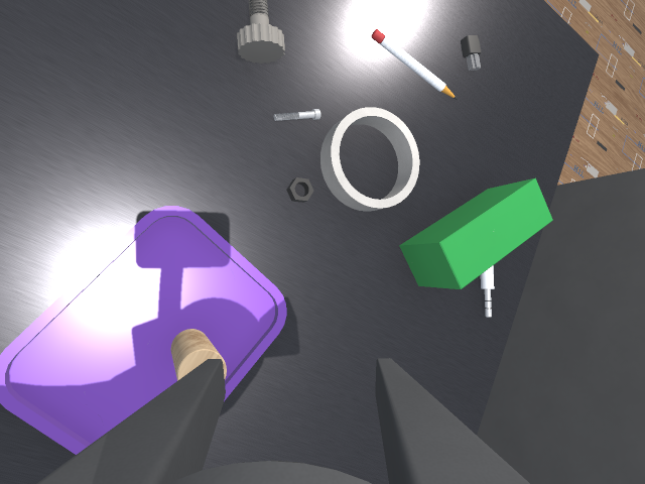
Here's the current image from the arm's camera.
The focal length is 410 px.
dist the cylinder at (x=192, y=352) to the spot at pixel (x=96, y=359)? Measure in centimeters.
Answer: Roughly 10 cm.
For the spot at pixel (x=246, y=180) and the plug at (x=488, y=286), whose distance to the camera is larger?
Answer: The plug at (x=488, y=286).
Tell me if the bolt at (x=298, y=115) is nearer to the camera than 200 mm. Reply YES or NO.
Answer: NO.
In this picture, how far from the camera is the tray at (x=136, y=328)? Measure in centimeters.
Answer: Roughly 30 cm.
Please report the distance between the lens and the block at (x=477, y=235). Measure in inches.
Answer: Roughly 14 in.
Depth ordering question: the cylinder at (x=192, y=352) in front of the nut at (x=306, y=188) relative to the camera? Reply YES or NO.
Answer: YES.
